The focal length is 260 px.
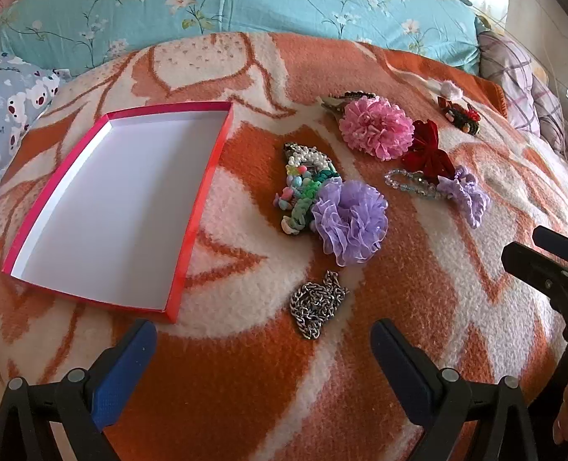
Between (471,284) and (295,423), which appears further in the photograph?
(471,284)

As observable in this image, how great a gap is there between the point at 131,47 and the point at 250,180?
0.472 meters

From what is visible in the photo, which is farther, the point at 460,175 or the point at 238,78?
the point at 238,78

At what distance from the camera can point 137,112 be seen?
30.8 centimetres

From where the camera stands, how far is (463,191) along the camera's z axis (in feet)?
0.679

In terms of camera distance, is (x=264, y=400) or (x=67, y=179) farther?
(x=67, y=179)

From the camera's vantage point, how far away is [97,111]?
1.098ft

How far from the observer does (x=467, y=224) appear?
8.54 inches

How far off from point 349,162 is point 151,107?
284 millimetres

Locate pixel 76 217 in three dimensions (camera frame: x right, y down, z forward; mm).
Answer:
(-225, -19, 213)

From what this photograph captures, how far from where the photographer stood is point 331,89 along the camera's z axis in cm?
40.0

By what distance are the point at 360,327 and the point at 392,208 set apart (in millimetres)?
124

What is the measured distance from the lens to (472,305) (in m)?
0.164

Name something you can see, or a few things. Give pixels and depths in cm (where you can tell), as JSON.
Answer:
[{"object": "red box", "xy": [200, 182]}, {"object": "clear bead bracelet", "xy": [412, 182]}, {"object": "lilac organza flower", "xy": [350, 219], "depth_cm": 20.7}, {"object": "dark red velvet bow", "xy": [429, 149], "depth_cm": 28.6}, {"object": "orange-and-cream blanket", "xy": [233, 389], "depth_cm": 14.3}, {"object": "silver chain", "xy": [316, 302]}]

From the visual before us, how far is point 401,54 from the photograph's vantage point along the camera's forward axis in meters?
0.491

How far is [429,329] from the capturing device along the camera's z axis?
0.518ft

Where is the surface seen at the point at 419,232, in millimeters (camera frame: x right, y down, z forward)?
(127, 0, 216)

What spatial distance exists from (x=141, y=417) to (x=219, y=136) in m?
0.267
